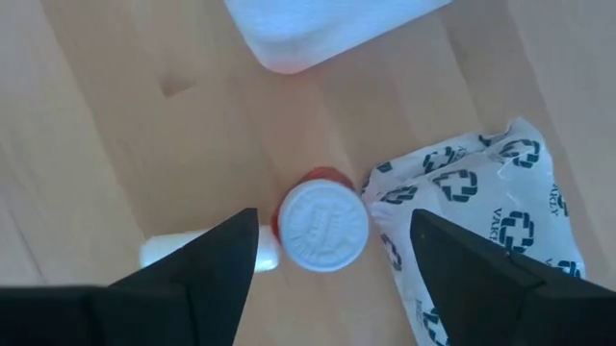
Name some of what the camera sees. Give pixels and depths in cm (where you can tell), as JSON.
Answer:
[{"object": "printed packet", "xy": [472, 193], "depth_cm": 16.6}, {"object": "short white cylinder", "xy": [165, 252]}]

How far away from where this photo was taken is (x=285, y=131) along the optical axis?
199 millimetres

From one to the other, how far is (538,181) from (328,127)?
12.6 centimetres

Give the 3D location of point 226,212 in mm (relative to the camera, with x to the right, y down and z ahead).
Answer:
(-51, 24, 196)

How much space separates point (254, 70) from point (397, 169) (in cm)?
11.1

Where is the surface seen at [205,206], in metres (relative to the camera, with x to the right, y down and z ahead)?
(-0.064, 0.020, 0.195)

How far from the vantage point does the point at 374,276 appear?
0.660 ft

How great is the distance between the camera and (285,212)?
10.4 cm

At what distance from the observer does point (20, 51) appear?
0.619 feet

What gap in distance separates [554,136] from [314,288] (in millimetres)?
194

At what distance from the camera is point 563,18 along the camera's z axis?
211mm

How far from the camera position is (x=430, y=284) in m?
0.092

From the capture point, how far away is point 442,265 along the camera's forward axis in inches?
3.35

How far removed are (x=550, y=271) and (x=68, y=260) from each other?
23.5 centimetres

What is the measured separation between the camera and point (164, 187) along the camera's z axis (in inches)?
7.61
